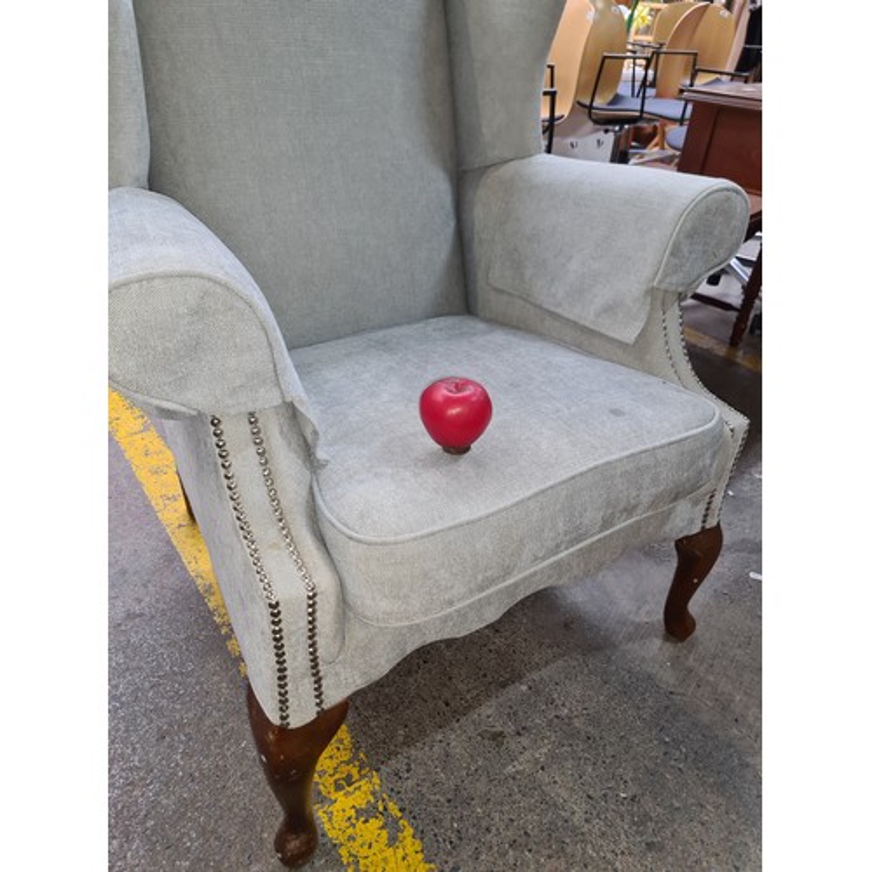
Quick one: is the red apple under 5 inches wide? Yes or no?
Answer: yes
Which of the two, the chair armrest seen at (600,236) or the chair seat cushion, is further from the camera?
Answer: I think the chair armrest.
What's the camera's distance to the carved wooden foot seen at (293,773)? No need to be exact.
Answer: Depth: 41 inches.
